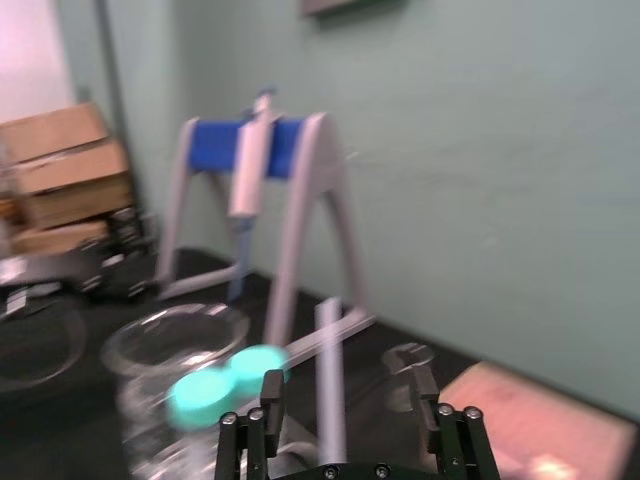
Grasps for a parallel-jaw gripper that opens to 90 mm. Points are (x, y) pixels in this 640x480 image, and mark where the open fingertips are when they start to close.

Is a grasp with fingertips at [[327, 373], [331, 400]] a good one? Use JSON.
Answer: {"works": false, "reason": "too_narrow"}

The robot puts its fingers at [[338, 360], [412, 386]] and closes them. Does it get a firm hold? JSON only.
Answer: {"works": false, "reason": "finger_hits_object"}

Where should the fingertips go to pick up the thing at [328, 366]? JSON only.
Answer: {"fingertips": [[308, 386], [351, 385]]}

